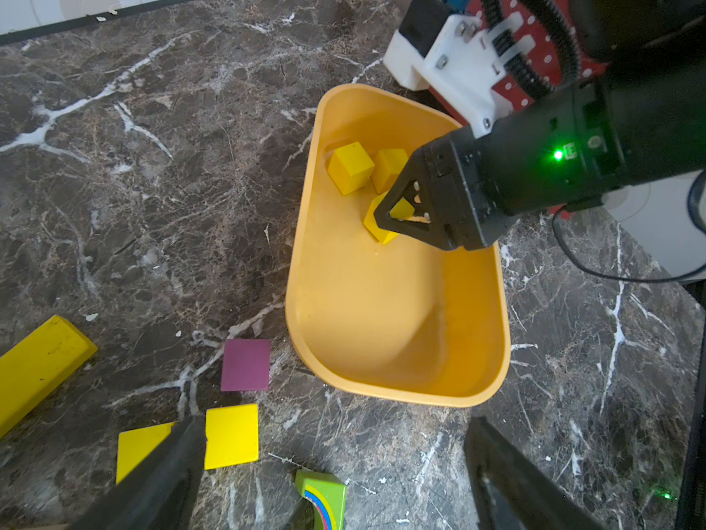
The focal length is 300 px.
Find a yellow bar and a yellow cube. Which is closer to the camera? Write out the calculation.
Yellow bar: at (48, 357), depth ≈ 17.7 cm
Yellow cube: at (351, 164), depth ≈ 27.5 cm
Depths: 17.7 < 27.5
Closer: yellow bar
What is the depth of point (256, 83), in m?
0.32
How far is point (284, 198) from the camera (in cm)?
28.1
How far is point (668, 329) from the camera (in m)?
0.37
